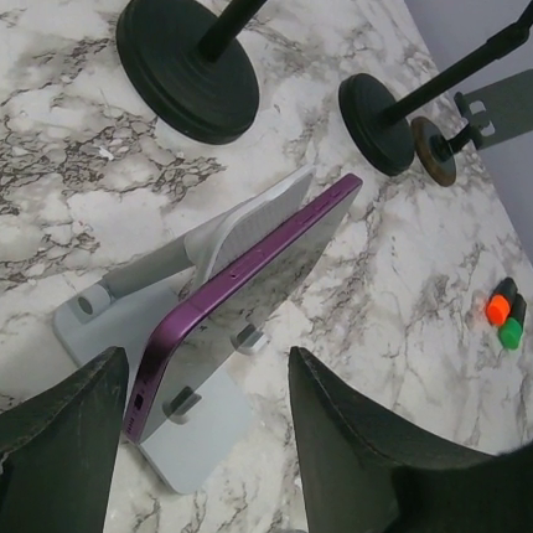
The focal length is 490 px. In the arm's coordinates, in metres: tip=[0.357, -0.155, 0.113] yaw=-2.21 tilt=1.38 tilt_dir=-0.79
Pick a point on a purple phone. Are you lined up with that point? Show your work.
Purple phone: pixel (205, 329)
Spot straight below the gripper: (190, 366)
Error right in the picture ≈ -0.003 m
Error up in the picture ≈ 0.008 m
Picture right, in the arm's axes = (cos(yaw), sin(yaw)) = (cos(-2.21), sin(-2.21)) = (-0.597, -0.803)
Picture up, in the arm's axes = (-sin(yaw), cos(yaw)) = (0.803, -0.597)
Move = error right · picture right + error up · picture up = -0.003 · (-0.597, -0.803) + 0.008 · (0.803, -0.597) = (0.008, -0.002) m
Target = tip + move = (0.357, -0.155) + (0.008, -0.002) = (0.365, -0.157) m
Length of the move = √(0.008² + (-0.002)²) = 0.008 m
Lined up (within 0.02 m)? 0.008 < 0.02, so yes
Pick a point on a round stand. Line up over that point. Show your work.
Round stand: pixel (383, 143)
Spot straight below the gripper: (190, 366)
Error right in the picture ≈ 0.261 m
Error up in the picture ≈ 0.301 m
Picture right, in the arm's axes = (cos(yaw), sin(yaw)) = (cos(-2.21), sin(-2.21)) = (-0.597, -0.803)
Picture up, in the arm's axes = (-sin(yaw), cos(yaw)) = (0.803, -0.597)
Move = error right · picture right + error up · picture up = 0.261 · (-0.597, -0.803) + 0.301 · (0.803, -0.597) = (0.086, -0.389) m
Target = tip + move = (0.357, -0.155) + (0.086, -0.389) = (0.443, -0.544) m
Length of the move = √(0.086² + (-0.389)²) = 0.398 m
Lined up before moving (within 0.02 m)? 0.398 ≥ 0.02, so no
